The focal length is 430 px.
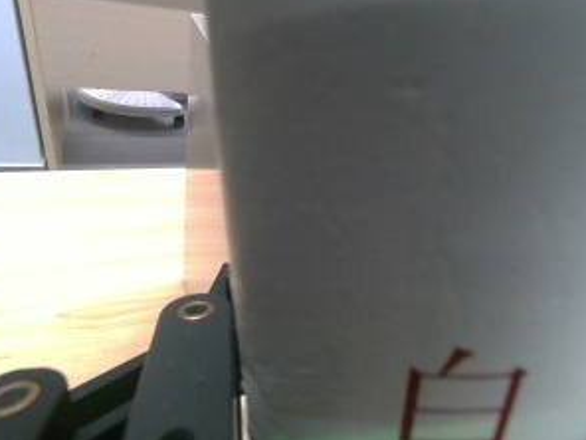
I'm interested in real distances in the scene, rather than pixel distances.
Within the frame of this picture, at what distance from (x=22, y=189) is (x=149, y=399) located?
36.8 cm

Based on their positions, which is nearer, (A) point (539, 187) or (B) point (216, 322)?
(A) point (539, 187)

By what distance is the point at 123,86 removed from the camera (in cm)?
135.9

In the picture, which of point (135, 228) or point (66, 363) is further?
point (135, 228)

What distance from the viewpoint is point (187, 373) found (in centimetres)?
6.4

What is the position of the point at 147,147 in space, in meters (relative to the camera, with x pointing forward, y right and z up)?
(1.717, -0.561, 0.281)

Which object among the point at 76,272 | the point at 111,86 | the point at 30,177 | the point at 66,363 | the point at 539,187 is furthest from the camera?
the point at 111,86

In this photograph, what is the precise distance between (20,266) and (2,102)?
1.22 m

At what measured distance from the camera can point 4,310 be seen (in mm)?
262

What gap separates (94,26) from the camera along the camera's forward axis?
1234 millimetres

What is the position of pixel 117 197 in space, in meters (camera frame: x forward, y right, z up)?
(0.378, -0.148, 0.019)

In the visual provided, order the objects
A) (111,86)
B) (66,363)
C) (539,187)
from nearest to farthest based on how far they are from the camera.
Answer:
(539,187), (66,363), (111,86)

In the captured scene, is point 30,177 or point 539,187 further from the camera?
point 30,177

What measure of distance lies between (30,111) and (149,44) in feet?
1.30

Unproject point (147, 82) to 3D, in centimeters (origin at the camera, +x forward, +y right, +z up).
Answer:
(137.1, -45.0, 42.9)

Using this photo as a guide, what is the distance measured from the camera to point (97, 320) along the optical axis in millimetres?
266

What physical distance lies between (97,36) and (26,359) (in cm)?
124.6

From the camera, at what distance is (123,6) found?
48.22 inches

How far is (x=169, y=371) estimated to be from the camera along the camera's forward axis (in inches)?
2.55

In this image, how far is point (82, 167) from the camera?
1.51m

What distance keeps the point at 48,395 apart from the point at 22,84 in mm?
1453

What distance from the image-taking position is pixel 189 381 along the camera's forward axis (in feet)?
0.20
